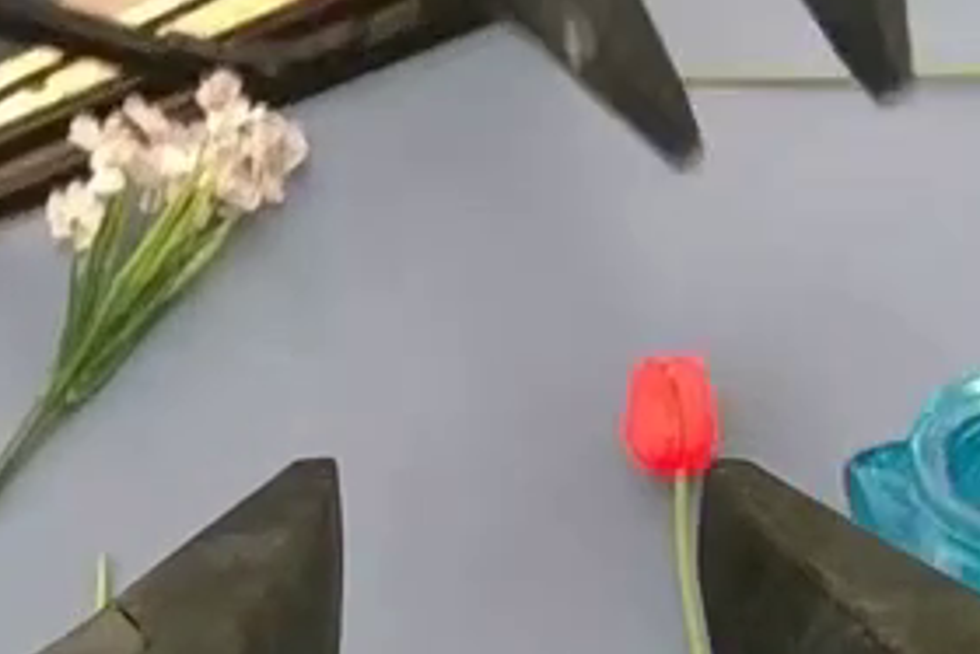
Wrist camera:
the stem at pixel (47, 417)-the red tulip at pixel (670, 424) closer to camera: red tulip
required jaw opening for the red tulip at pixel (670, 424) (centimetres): 3.2
